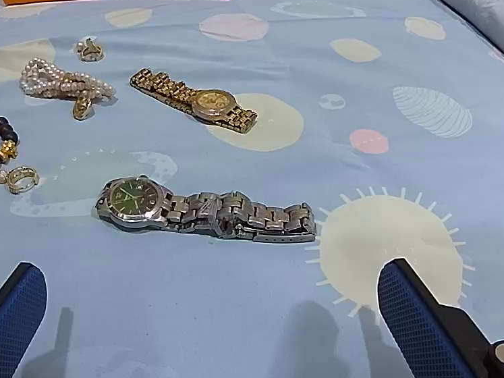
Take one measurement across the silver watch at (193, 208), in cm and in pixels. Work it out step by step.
Real size: about 8.6 cm
Edge pixels: (98, 199), (313, 220)
Apparent size = sqrt((313 - 98)^2 + (220 - 199)^2) = 216 px
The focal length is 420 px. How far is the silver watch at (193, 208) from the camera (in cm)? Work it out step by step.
Distance from the camera = focal length * real size / apparent size = 420 * 8.6 / 216 = 16.7 cm
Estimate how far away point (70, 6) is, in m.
0.32
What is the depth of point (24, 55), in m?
0.25
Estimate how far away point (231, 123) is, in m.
0.20
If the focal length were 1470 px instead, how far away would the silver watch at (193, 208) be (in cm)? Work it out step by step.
Distance from the camera = focal length * real size / apparent size = 1470 * 8.6 / 216 = 58.5 cm
